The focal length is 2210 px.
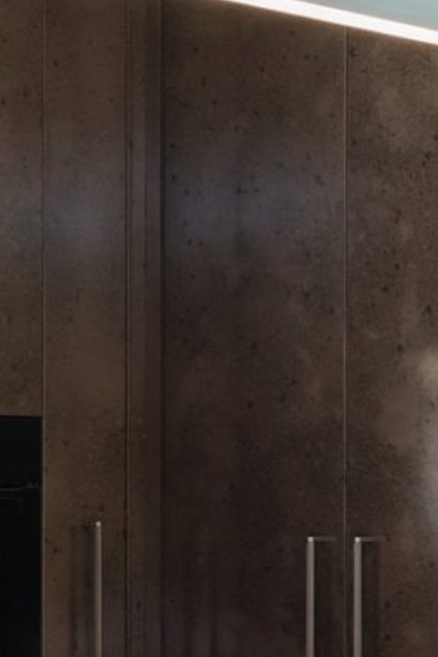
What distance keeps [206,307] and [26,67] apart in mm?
618

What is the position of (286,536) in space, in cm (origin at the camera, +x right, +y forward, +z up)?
(14, 441, -42)

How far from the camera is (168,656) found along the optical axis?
4.57m

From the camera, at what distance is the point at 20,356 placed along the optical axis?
4.28 meters

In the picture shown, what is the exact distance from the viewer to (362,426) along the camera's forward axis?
4.31 meters

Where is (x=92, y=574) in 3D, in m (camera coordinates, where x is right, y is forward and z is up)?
(-0.25, 4.40, -0.49)

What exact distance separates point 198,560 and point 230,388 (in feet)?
1.19

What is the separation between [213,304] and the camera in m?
4.56

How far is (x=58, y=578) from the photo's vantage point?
433cm

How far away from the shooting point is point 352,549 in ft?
14.1

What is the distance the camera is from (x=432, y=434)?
4.20 meters

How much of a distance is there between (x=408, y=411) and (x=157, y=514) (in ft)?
2.12

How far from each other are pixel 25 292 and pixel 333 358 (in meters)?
0.62

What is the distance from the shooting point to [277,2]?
1836 millimetres

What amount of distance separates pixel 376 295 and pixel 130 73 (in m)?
0.72

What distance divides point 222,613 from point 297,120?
1.01m

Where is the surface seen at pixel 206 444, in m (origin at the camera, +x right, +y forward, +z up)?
(-0.03, 4.53, -0.24)

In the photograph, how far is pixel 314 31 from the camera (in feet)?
14.6
